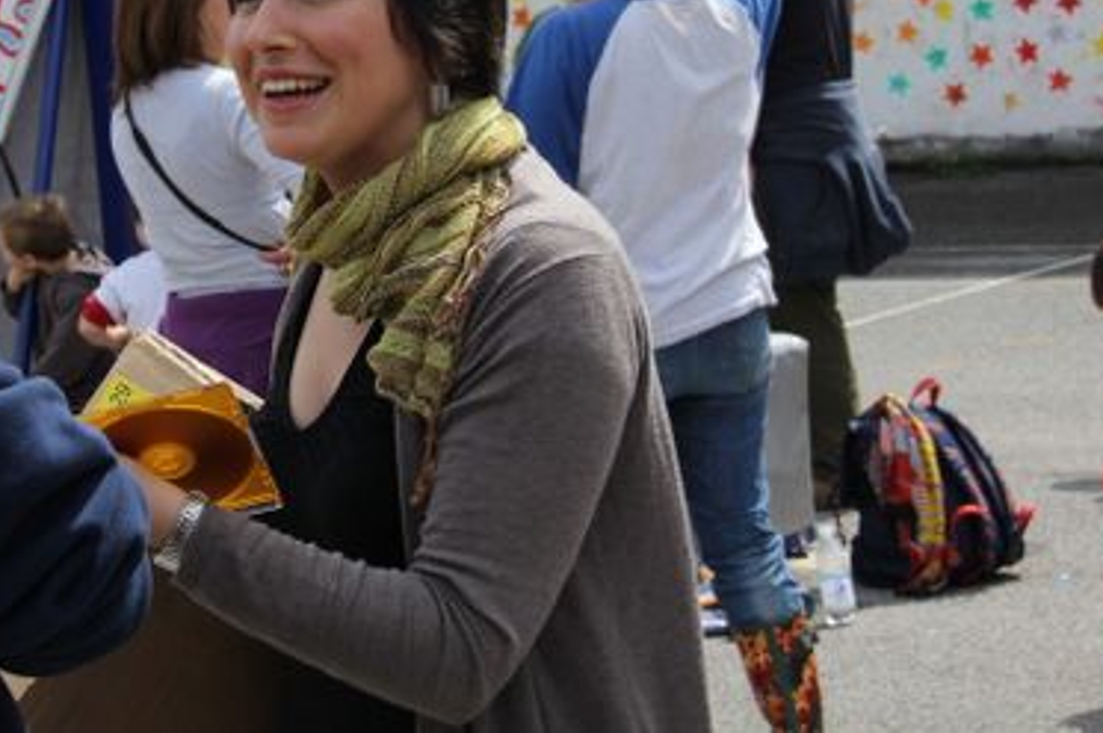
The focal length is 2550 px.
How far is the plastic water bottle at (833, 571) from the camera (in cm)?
638.3
